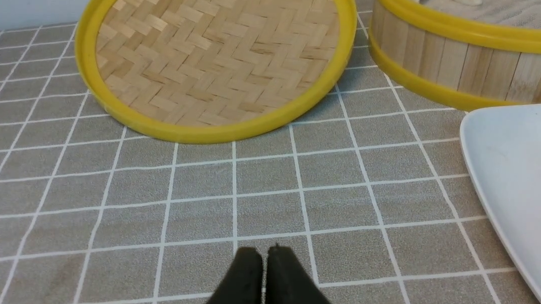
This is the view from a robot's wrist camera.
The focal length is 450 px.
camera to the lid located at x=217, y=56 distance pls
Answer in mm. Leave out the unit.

448

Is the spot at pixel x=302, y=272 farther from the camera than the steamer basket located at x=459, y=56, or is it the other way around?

steamer basket located at x=459, y=56

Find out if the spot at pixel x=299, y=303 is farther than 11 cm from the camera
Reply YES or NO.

NO.

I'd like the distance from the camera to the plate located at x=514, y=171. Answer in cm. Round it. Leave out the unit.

32

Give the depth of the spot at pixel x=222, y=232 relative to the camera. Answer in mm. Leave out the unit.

299

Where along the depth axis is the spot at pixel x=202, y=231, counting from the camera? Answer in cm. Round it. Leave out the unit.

30

